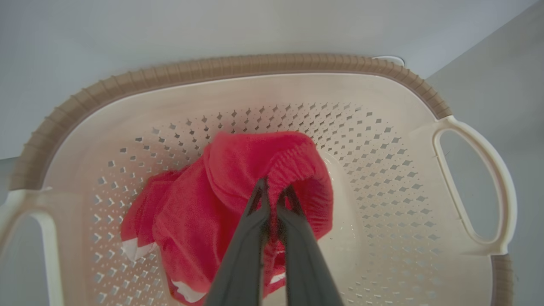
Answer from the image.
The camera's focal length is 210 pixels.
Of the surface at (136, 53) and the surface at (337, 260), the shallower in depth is the surface at (136, 53).
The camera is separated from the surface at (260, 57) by 16.6 centimeters.
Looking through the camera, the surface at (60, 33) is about 10.7 centimeters away.
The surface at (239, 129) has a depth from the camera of 22.4 centimeters.
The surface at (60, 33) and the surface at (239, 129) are 14.6 centimeters apart.
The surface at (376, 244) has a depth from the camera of 22.3 centimeters.
